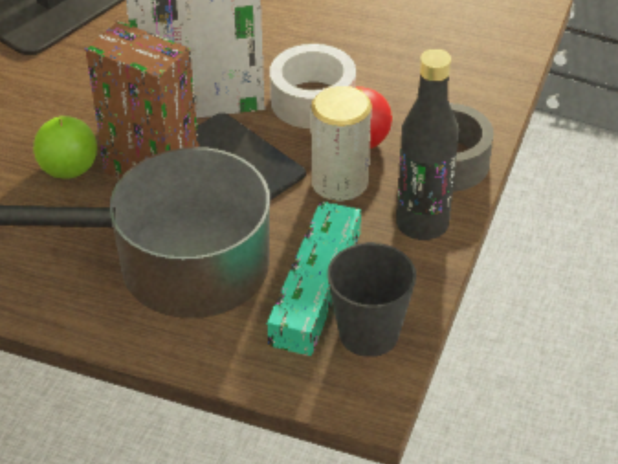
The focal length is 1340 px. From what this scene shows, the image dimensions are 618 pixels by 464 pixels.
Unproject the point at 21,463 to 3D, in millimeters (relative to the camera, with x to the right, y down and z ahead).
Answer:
(-471, 378, 2162)

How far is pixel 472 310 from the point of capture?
2.392m

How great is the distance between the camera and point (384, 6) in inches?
71.50

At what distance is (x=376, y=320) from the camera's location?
52.53 inches

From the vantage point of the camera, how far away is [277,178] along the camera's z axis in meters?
1.569

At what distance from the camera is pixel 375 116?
156.8cm

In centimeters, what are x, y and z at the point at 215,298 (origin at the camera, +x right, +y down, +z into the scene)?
(-9.9, 7.0, 141.1)

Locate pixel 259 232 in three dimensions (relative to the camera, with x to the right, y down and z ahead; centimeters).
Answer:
(-5.2, 0.0, 139.6)

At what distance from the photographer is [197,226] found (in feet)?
4.988

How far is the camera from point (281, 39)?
176.8cm

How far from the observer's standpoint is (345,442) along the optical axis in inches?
52.23

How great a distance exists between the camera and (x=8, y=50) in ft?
5.769
